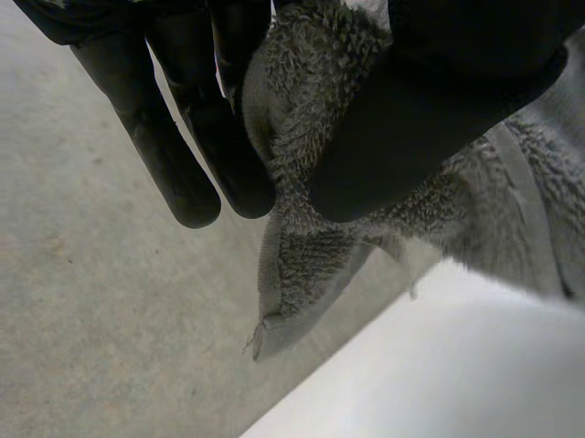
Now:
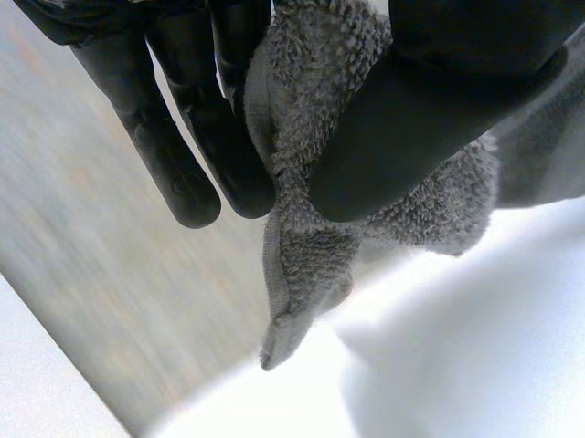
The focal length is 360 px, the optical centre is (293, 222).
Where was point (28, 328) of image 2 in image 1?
out of view
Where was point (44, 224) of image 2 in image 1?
out of view
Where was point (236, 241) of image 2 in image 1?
[136, 356]
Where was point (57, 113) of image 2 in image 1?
out of view
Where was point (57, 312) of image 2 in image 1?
out of view
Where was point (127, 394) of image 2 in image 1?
out of view
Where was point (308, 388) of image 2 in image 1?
out of view
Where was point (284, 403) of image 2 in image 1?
out of view
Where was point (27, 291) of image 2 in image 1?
out of view
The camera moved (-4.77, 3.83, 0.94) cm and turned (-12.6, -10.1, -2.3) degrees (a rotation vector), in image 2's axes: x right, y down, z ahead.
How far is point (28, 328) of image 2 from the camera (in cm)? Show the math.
Same point in image 1: out of view, so can't triangulate
Depth by eye: about 54.4 cm
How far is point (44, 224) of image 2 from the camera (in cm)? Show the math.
Same point in image 1: out of view, so can't triangulate
Depth by eye: about 55.5 cm
